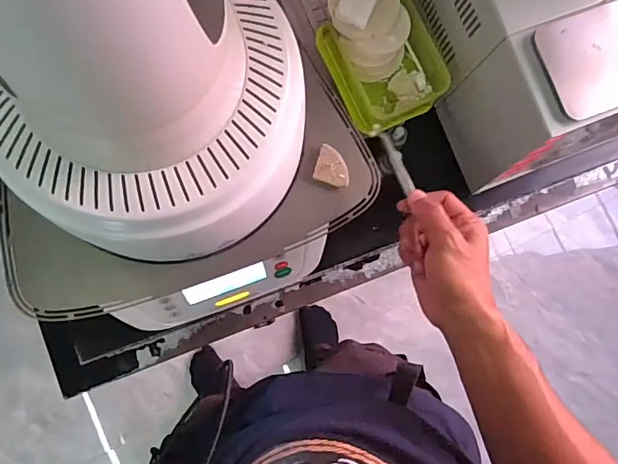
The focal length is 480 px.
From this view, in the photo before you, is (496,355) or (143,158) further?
(496,355)

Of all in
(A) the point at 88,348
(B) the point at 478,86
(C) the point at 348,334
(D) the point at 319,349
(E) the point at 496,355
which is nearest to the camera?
(E) the point at 496,355

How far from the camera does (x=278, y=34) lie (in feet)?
1.205

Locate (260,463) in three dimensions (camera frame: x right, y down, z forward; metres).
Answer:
(-0.037, 0.175, 0.363)

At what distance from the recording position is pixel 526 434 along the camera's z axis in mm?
384

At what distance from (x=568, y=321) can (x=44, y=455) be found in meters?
1.523

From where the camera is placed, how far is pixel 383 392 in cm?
48.0

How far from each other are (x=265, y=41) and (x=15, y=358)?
1.268 metres

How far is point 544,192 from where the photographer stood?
689 millimetres

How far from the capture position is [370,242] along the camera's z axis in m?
0.686

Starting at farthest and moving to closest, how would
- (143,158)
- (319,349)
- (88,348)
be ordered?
1. (319,349)
2. (88,348)
3. (143,158)

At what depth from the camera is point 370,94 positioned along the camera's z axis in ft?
1.860

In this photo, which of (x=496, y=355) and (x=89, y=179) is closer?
(x=89, y=179)

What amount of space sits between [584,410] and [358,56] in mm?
1347

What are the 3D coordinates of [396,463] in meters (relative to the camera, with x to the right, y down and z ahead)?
(0.067, 0.176, 0.366)

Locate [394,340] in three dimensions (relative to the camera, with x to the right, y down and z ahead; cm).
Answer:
(24.7, 31.5, 139.0)

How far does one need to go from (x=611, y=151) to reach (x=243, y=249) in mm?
575

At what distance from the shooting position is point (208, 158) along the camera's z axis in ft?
1.136

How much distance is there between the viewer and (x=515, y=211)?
680 millimetres

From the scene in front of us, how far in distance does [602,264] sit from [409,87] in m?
1.226

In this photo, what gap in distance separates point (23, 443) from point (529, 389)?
133.7 centimetres

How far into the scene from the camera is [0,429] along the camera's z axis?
124.7 cm

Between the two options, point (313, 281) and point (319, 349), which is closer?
point (313, 281)
